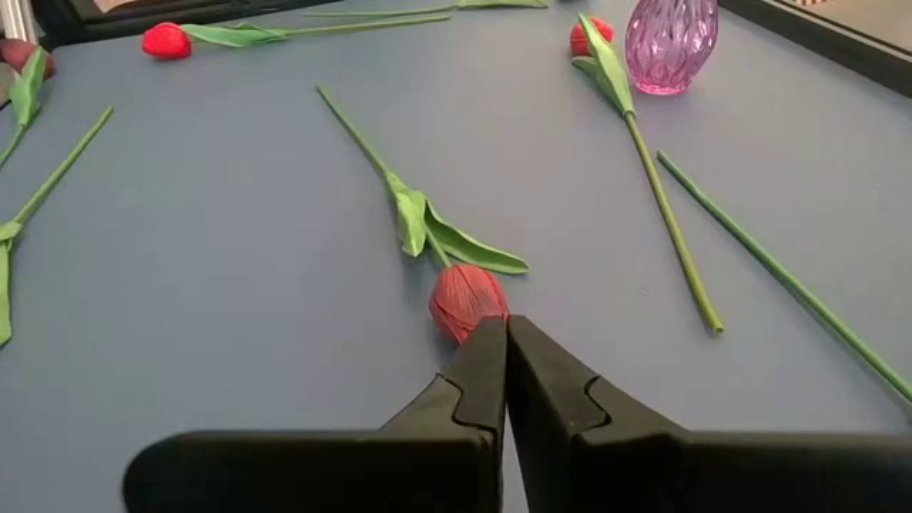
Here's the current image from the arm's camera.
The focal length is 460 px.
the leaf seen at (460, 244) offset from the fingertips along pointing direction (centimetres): 13.3
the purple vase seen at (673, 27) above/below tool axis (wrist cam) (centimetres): 9.4 up
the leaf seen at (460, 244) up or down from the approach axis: down
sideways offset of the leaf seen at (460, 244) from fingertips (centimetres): 1.2 left
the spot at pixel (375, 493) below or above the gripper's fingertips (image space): below
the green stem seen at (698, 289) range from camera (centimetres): 21.0
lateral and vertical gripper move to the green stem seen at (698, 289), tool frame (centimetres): 9.8 right / 3.2 down
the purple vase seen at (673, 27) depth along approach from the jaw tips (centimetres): 25.1
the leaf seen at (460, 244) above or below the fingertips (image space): above
